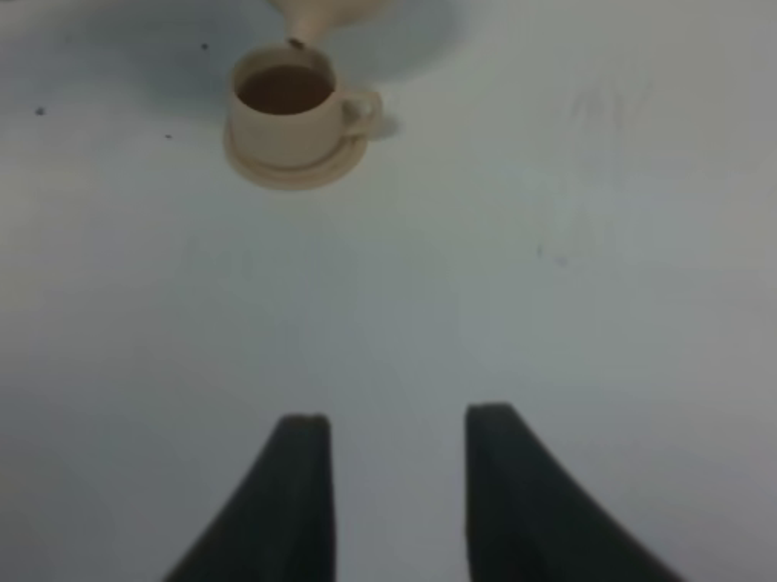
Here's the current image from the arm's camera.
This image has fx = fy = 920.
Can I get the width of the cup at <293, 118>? Roughly 3 in.
